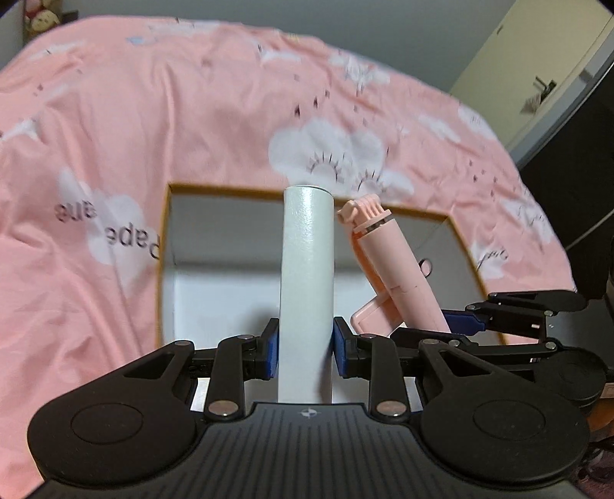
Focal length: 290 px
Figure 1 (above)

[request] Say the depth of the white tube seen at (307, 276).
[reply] Approximately 130 millimetres
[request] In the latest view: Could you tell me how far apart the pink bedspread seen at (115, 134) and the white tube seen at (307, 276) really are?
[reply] Approximately 269 millimetres
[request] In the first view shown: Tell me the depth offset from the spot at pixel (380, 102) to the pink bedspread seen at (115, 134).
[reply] Approximately -366 millimetres
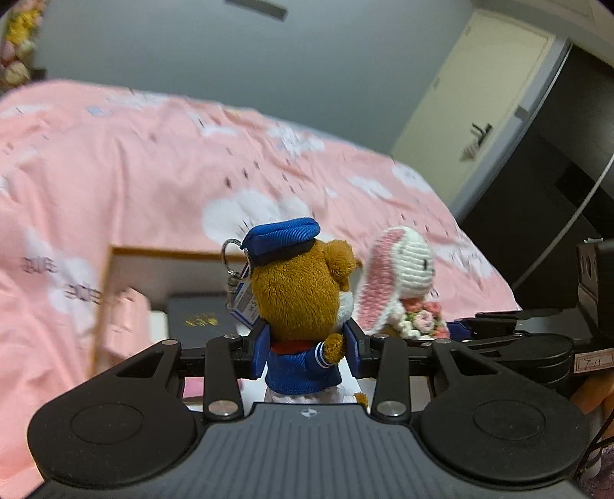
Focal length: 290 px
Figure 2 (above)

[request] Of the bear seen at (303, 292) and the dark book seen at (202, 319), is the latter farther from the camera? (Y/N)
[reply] Y
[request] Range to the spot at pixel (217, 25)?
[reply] Approximately 1253 millimetres
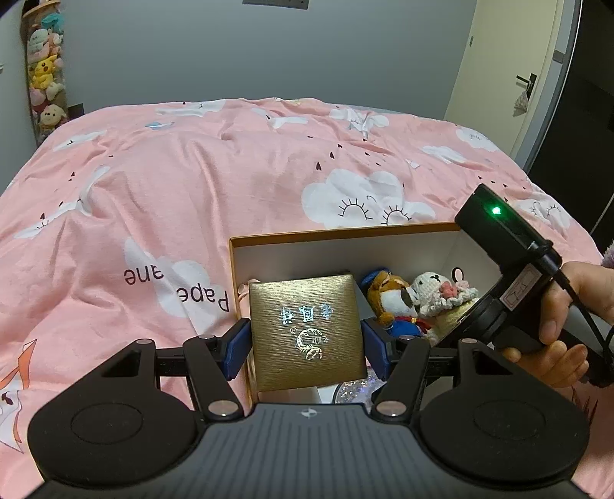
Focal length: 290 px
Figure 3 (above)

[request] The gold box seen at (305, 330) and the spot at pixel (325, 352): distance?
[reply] Approximately 14 millimetres
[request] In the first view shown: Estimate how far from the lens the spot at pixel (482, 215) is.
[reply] Approximately 472 millimetres
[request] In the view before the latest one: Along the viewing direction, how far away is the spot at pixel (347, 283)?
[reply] Approximately 138 millimetres
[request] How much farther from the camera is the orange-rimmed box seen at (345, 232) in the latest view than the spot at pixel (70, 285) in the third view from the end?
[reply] 102 millimetres
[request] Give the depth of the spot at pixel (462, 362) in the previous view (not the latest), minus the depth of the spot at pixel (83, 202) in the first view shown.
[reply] -121 millimetres
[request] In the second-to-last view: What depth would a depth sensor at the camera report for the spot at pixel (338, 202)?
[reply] Approximately 624 millimetres
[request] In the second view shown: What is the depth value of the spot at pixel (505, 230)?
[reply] Approximately 1701 millimetres
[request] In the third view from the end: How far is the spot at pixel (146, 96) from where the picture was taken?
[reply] Approximately 265 millimetres
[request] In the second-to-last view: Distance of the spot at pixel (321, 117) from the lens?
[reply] Approximately 2025 millimetres
